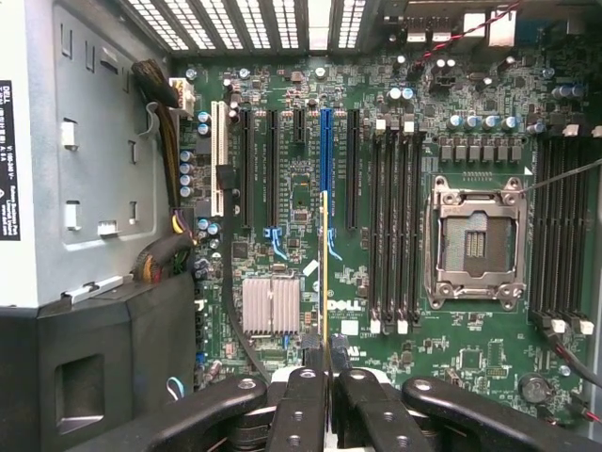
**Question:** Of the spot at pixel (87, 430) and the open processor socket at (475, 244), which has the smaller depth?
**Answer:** The spot at pixel (87, 430), I think.

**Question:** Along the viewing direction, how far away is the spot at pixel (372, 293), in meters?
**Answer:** Estimated at 0.292 meters.

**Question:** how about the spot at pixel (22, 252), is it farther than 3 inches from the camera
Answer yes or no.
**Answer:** Yes

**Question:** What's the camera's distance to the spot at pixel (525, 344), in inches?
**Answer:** 11.5 inches or so.

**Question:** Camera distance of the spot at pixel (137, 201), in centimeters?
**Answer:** Looks like 24.5 centimeters.

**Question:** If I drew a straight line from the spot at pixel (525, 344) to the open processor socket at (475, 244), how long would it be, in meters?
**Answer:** About 0.091 meters apart.

